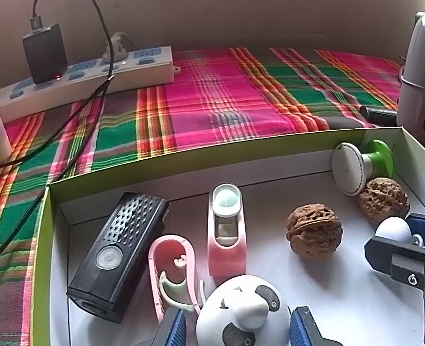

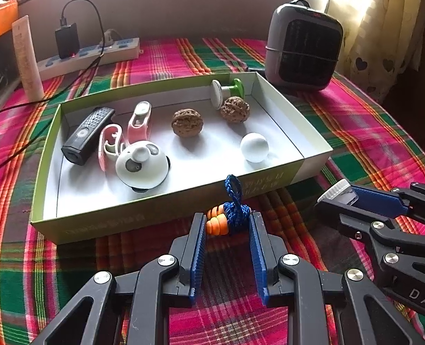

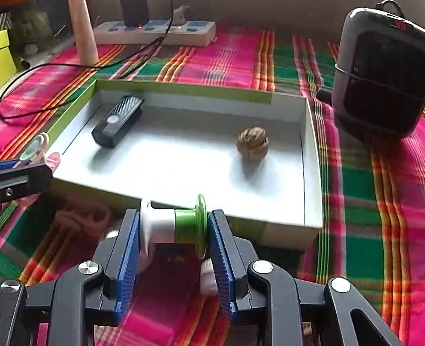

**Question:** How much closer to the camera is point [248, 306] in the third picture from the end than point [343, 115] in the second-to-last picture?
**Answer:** 6.7 inches

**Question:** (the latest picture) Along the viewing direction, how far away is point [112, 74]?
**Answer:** 13.9 inches

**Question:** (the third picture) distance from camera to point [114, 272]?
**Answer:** 3.0 inches

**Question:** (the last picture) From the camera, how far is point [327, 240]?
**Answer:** 7.4 inches

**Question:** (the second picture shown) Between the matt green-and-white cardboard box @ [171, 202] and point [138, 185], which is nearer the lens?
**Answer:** the matt green-and-white cardboard box @ [171, 202]

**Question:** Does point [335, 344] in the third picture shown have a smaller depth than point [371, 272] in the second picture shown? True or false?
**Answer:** true

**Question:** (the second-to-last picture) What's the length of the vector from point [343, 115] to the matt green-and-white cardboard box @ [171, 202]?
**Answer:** 11.2 inches

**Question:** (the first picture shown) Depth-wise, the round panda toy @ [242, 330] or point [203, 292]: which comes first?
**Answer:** the round panda toy @ [242, 330]

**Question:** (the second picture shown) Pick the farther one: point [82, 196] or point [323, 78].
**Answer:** point [323, 78]

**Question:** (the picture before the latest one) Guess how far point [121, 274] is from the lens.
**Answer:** 4.8 inches

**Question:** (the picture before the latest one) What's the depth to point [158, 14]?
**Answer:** 16.4 inches

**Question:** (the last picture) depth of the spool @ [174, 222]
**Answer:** 4.7 inches

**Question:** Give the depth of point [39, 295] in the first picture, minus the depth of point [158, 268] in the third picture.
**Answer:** -2.7 inches

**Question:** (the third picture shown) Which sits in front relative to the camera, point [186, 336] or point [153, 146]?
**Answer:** point [186, 336]

